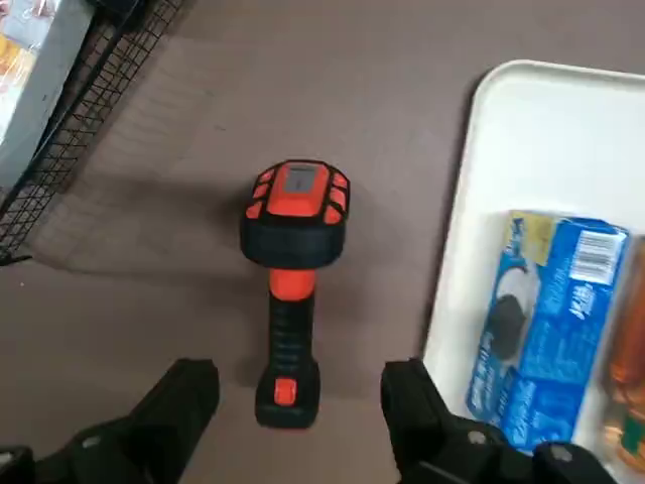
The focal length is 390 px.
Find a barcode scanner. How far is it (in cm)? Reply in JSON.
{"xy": [292, 231], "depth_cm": 23.6}
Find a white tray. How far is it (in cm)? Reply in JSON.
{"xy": [556, 136], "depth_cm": 30.4}
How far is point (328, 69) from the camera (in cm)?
30.4
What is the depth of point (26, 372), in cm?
36.1
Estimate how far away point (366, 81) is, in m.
0.304
